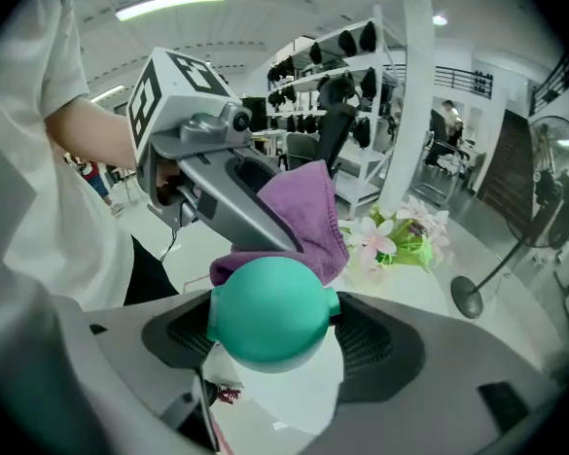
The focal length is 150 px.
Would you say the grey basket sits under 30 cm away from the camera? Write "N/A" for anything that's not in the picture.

N/A

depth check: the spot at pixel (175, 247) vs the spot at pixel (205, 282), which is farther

The farther one is the spot at pixel (175, 247).

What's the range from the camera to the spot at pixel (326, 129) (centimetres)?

Approximately 51.7 cm.

